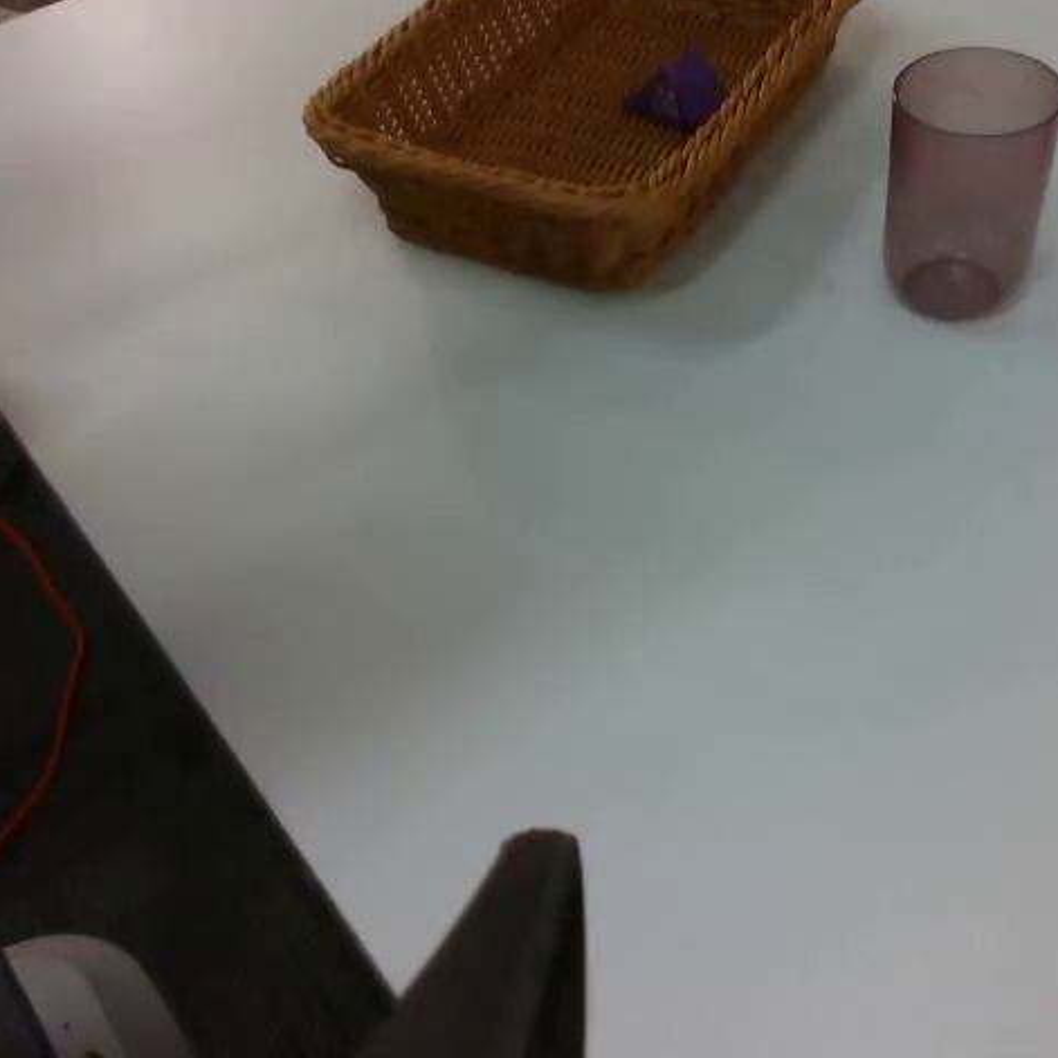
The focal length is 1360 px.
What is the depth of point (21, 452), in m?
0.611
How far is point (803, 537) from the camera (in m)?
0.533
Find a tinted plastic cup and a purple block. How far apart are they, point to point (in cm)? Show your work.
Tinted plastic cup: at (973, 108), depth ≈ 59.2 cm
Purple block: at (683, 93), depth ≈ 71.0 cm
Difference across the image ≈ 12.9 cm
Depth difference = 71.0 - 59.2 = 11.8 cm
Total distance = sqrt(difference across the image^2 + depth difference^2) = sqrt(12.9^2 + 11.8^2) = 17.5 cm
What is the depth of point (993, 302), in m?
0.614
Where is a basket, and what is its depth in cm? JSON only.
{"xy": [490, 135], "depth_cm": 74.0}
